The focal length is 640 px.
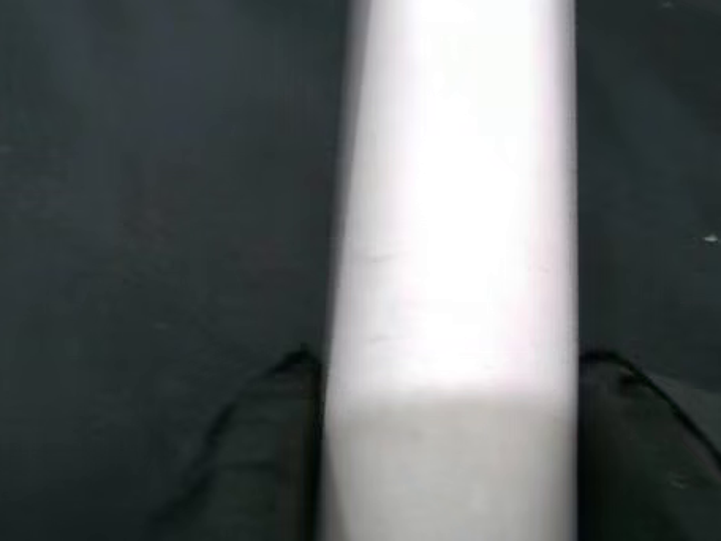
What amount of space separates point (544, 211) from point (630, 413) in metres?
0.03

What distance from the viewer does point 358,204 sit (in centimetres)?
9.0

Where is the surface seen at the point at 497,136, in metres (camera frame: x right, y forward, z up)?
(0.019, 0.089, 0.018)

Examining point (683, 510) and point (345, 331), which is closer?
point (683, 510)

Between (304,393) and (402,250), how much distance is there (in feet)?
0.07

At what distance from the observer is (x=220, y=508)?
63 millimetres

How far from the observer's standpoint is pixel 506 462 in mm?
70

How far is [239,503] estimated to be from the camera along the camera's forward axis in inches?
2.48

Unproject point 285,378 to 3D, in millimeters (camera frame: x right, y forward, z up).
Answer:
(-10, 84, -15)

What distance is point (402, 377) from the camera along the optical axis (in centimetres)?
7.4

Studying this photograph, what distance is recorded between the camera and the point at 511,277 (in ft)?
0.26

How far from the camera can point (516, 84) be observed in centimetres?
9.3

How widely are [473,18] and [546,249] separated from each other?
3.6 centimetres

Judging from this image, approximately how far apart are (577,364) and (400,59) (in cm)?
5.0

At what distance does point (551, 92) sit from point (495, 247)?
0.03 metres

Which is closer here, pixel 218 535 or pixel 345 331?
pixel 218 535

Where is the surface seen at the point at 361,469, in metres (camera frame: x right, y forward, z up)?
(0.000, 0.073, -0.023)

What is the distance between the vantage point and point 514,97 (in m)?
0.09

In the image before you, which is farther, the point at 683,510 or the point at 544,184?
the point at 544,184

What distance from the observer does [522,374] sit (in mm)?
74
